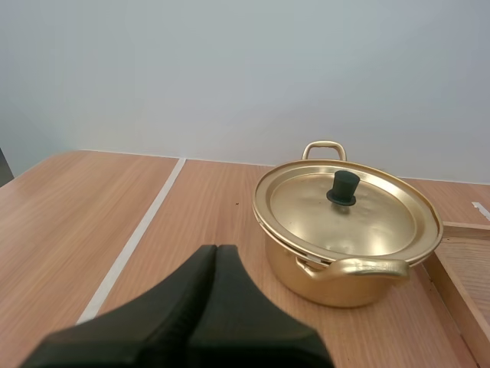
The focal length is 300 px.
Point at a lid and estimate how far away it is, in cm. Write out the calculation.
Position in the image: (334, 210)
Opposite edges: (272, 170), (423, 258)
Size in pixels = sqrt((423 - 272)^2 + (258 - 170)^2) = 175 px
Physical size: about 16.7 cm
Depth = focal length * physical size / size in pixels = 300 * 16.7 / 175 = 28.6 cm
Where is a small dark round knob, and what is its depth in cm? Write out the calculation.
Position in the image: (346, 180)
Opposite edges: (339, 204), (349, 172)
Size in pixels = sqrt((349 - 339)^2 + (204 - 172)^2) = 34 px
Physical size: about 3.1 cm
Depth = focal length * physical size / size in pixels = 300 * 3.1 / 34 = 27.4 cm
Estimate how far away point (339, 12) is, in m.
0.382
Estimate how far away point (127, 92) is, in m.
0.458
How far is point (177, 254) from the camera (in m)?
0.314
